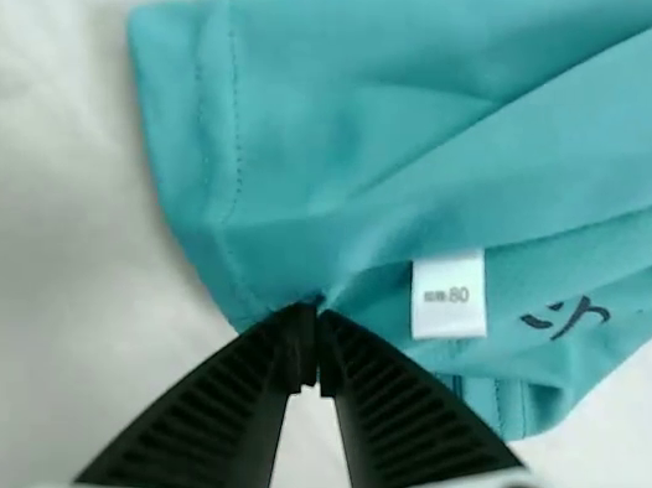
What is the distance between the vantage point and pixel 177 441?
3.50 inches

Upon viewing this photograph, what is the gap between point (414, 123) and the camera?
129 millimetres

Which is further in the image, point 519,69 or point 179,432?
point 519,69

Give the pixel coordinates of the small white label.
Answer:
(448,294)

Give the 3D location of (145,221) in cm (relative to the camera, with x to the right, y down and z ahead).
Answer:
(-4.6, -0.6, 14.5)

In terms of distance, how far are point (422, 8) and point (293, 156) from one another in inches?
1.69

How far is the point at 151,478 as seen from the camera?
8.2 centimetres

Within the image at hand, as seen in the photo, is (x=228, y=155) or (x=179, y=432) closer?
(x=179, y=432)

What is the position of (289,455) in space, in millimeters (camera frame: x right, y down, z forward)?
(-12, 72, 192)

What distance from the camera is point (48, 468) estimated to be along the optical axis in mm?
184

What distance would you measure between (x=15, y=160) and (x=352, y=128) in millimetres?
79

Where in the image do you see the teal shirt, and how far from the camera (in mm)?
(445,131), 130 mm

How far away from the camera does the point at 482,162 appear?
0.127 meters

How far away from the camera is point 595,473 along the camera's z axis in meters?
0.204

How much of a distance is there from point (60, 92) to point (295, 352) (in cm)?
7.8

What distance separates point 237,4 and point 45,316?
0.098 meters

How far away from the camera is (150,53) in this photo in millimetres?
124

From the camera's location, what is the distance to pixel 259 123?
0.424 feet
